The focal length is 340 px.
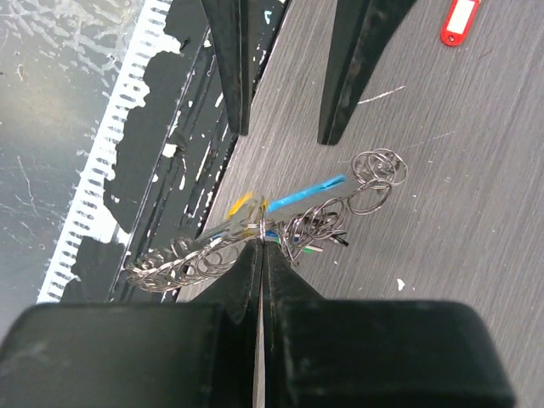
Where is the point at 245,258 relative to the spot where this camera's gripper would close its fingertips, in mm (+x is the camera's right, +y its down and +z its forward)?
(-6, 0, -32)

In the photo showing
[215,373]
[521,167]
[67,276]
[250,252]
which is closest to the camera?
[215,373]

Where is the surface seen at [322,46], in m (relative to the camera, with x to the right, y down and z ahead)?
(0.052, -0.151, 0.311)

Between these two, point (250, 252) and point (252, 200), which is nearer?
point (250, 252)

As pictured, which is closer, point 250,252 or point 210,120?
point 250,252

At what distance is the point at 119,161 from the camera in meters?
0.321

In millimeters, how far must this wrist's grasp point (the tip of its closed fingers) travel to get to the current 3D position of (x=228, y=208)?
173

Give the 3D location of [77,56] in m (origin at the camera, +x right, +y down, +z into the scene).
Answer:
(-0.185, -0.147, 0.322)

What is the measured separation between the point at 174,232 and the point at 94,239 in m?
0.080

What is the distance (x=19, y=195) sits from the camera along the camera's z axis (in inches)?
12.88

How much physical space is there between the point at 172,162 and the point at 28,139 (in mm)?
146

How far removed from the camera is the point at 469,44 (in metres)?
0.302

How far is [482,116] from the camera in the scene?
303 millimetres

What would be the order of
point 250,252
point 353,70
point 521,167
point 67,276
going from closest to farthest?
point 353,70 → point 250,252 → point 521,167 → point 67,276

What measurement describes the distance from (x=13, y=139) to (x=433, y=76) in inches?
16.09

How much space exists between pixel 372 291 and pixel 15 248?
1.152 feet

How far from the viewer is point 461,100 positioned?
11.95 inches

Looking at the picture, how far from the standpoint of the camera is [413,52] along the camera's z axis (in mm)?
305

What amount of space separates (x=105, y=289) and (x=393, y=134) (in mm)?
312

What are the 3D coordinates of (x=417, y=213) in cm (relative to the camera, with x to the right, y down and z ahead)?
(13.9, 0.6, 30.7)

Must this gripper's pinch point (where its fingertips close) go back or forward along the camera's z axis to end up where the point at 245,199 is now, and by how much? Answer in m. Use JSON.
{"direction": "forward", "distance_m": 0.167}

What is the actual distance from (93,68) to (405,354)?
0.373 meters

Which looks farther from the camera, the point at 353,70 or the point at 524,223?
the point at 524,223

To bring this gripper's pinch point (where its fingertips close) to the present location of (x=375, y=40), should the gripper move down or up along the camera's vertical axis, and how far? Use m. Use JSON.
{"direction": "up", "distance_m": 0.060}

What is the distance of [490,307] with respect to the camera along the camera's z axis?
0.304 metres

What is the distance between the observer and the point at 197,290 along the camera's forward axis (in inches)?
12.63

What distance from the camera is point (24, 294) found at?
0.329 meters
